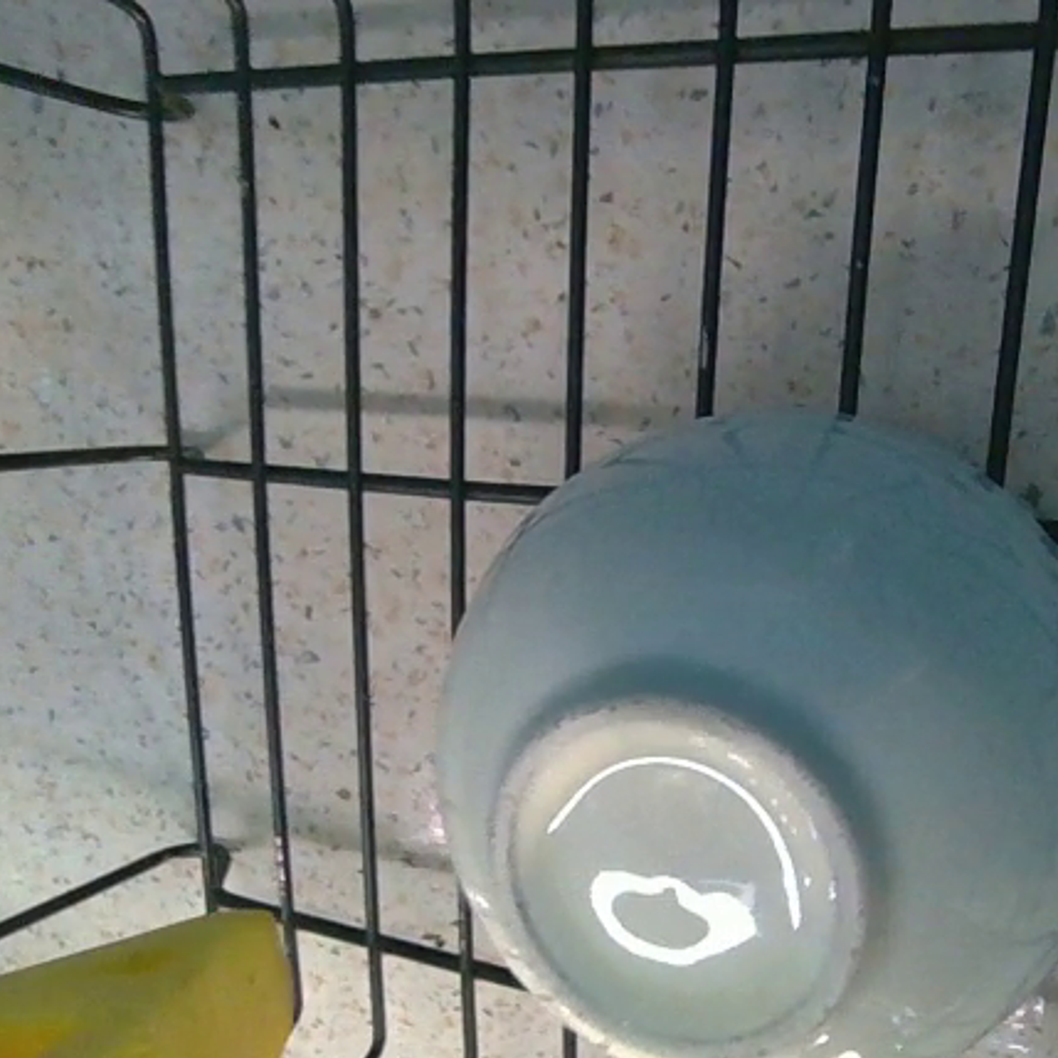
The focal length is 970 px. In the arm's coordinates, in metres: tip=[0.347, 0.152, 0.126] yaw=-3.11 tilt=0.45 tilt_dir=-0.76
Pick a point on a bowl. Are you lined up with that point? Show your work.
Bowl: at (780, 738)
Where the gripper would land: (744, 871)
Gap right in the image ~ 0.004 m
Gap up in the image ~ 0.016 m
Image right, in the arm's axes = (cos(yaw), sin(yaw)) = (cos(-3.11), sin(-3.11)) = (-1.000, -0.032)
Image up, in the arm's axes = (-sin(yaw), cos(yaw)) = (0.032, -1.000)
Move = gap right * image right + gap up * image up = 0.004 * (-1.000, -0.032) + 0.016 * (0.032, -1.000) = (-0.003, -0.016) m
New position = tip + move = (0.347, 0.152) + (-0.003, -0.016) = (0.344, 0.136) m
Distance to move = sqrt((-0.003)**2 + (-0.016)**2) = 0.016 m
Lined up (within 0.02 m)? 0.016 < 0.02, so yes
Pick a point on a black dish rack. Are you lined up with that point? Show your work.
Black dish rack: at (654, 55)
Where the gripper would land: (744, 871)
Gap right in the image ~ -0.040 m
Gap up in the image ~ 0.125 m
Image right, in the arm's axes = (cos(yaw), sin(yaw)) = (cos(-3.11), sin(-3.11)) = (-1.000, -0.032)
Image up, in the arm's axes = (-sin(yaw), cos(yaw)) = (0.032, -1.000)
Move = gap right * image right + gap up * image up = -0.040 * (-1.000, -0.032) + 0.125 * (0.032, -1.000) = (0.044, -0.124) m
New position = tip + move = (0.347, 0.152) + (0.044, -0.124) = (0.391, 0.028) m
Distance to move = sqrt(0.044**2 + (-0.124)**2) = 0.132 m
Lined up (within 0.02 m)? 0.132 >= 0.02, so no
